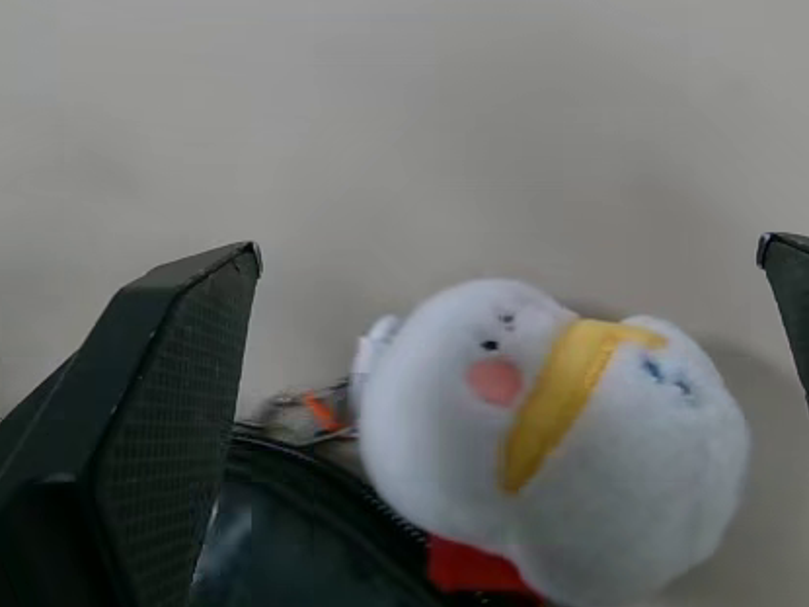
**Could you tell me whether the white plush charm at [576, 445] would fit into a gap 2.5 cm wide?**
no

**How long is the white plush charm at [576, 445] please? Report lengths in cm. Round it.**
7 cm

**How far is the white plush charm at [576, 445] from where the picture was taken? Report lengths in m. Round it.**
0.13 m

